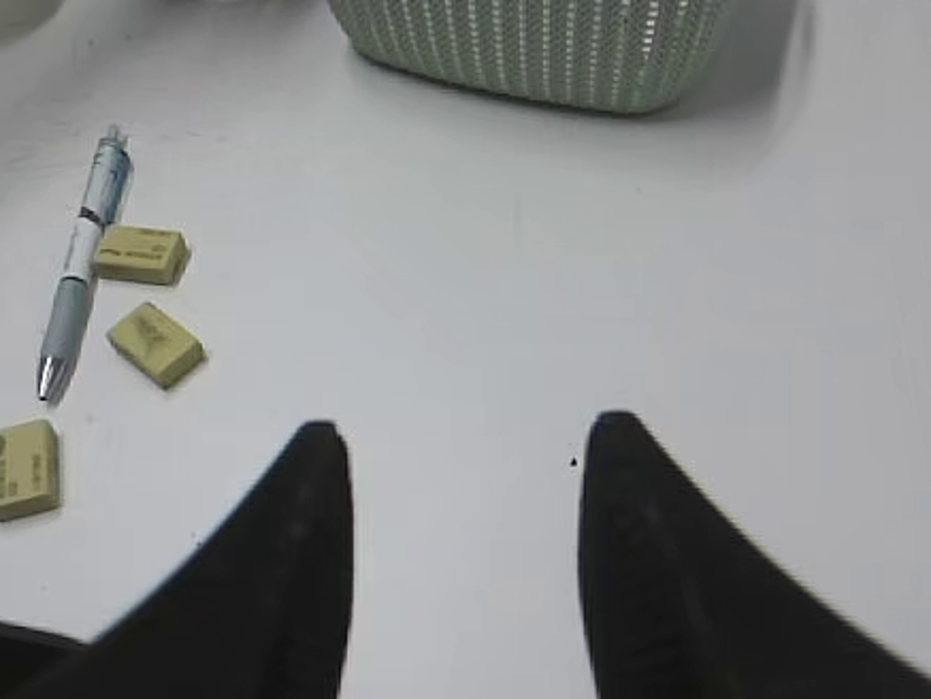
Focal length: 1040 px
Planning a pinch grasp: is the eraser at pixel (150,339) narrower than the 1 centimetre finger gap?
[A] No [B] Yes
[A] No
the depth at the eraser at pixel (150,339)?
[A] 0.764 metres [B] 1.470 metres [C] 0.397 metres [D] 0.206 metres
[C] 0.397 metres
